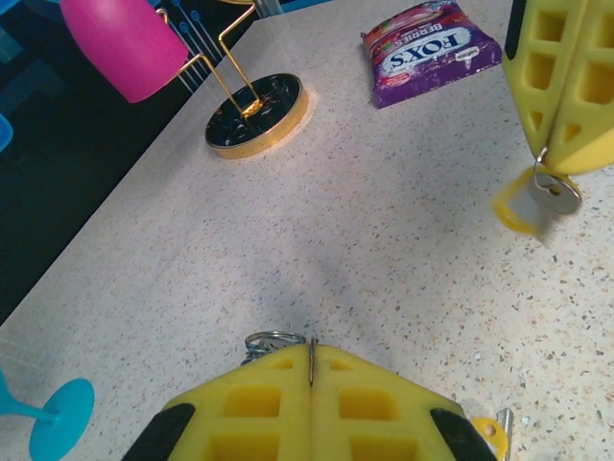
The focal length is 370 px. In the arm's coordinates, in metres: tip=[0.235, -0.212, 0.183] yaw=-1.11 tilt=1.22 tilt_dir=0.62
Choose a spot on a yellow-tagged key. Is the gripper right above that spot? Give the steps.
Yellow-tagged key: pixel (554, 192)
Spot straight below the gripper: below the picture
Gap right in the picture: about 0.075 m
Gap up in the picture: about 0.054 m
Picture right, in the arm's axes = (cos(yaw), sin(yaw)) = (cos(-1.11), sin(-1.11)) = (0.445, -0.896)
Picture up, in the arm's axes = (-sin(yaw), cos(yaw)) = (0.896, 0.445)
Move = gap right * picture right + gap up * picture up = 0.075 * (0.445, -0.896) + 0.054 * (0.896, 0.445) = (0.082, -0.043) m
New position = tip + move = (0.235, -0.212) + (0.082, -0.043) = (0.317, -0.255) m
Length of the move = sqrt(0.082^2 + (-0.043)^2) = 0.093 m
Lined up (within 0.02 m)? 0.093 >= 0.02, so no
